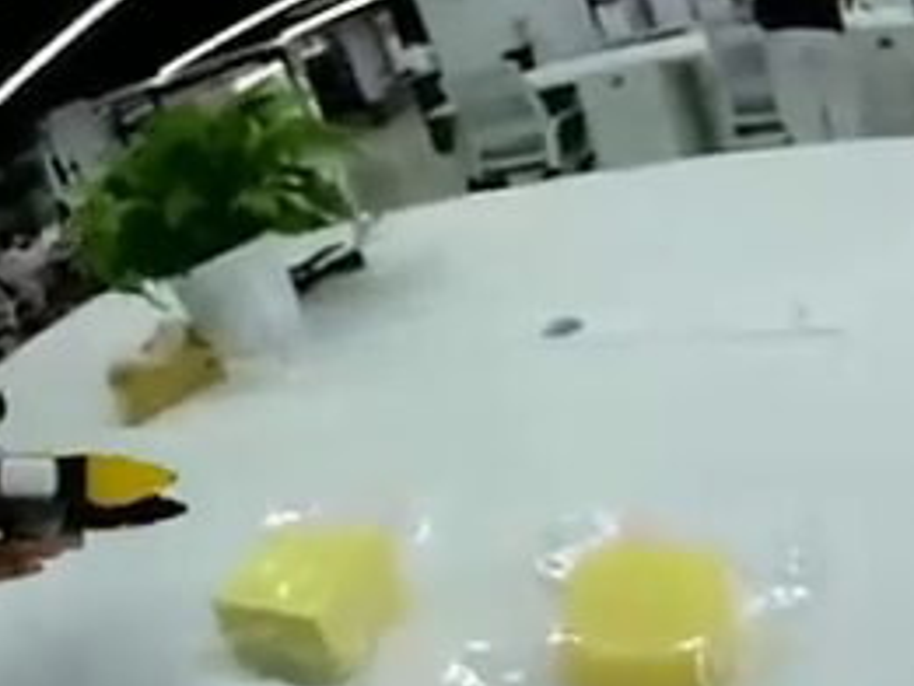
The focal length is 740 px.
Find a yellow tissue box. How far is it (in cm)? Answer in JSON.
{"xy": [162, 372], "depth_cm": 83.9}
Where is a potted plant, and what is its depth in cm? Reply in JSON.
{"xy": [211, 190], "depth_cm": 80.3}
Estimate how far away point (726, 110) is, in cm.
265.8
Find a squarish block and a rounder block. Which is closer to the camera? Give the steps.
Squarish block: pixel (316, 600), depth ≈ 36.5 cm
Rounder block: pixel (649, 628), depth ≈ 27.4 cm
Comparison: 27.4 < 36.5
Closer to the camera: rounder block
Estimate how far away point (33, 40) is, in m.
4.460
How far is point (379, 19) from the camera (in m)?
4.873
